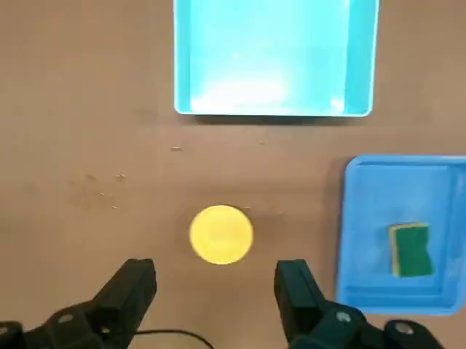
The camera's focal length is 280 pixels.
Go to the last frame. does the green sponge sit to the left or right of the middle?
right
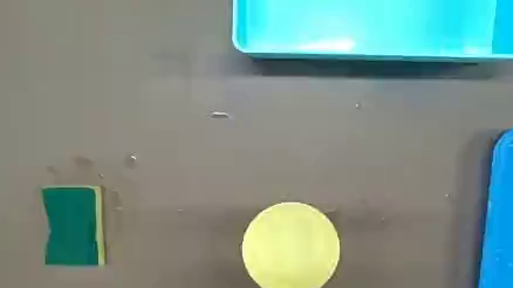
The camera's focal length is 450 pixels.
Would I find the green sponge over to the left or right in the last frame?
left
